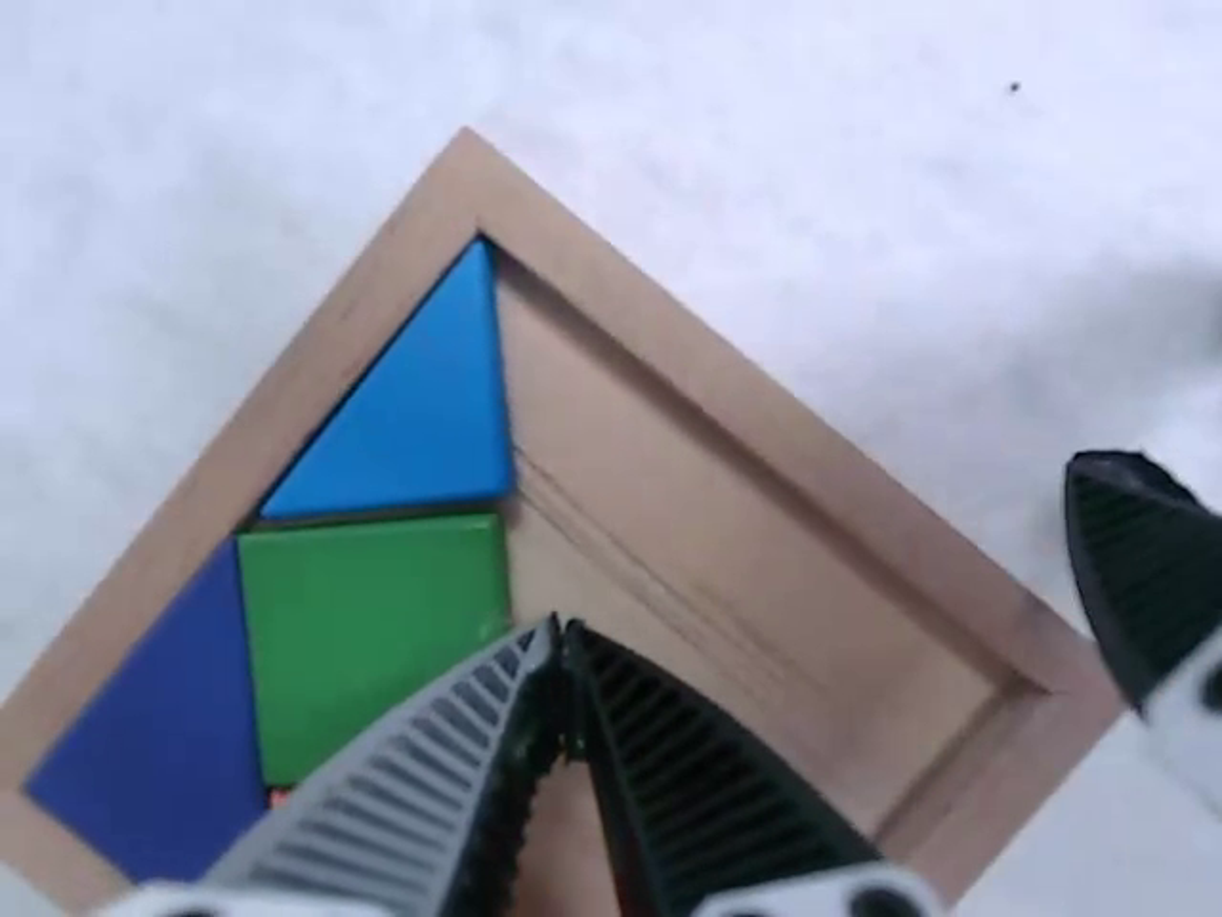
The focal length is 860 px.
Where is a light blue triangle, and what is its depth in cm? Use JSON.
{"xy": [413, 409], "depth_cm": 12.6}
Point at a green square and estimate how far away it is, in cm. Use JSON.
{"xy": [373, 619], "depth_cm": 12.8}
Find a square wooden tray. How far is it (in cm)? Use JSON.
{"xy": [764, 449], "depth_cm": 12.7}
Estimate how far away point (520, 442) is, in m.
0.13
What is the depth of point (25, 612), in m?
0.14
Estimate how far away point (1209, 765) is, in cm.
7.2
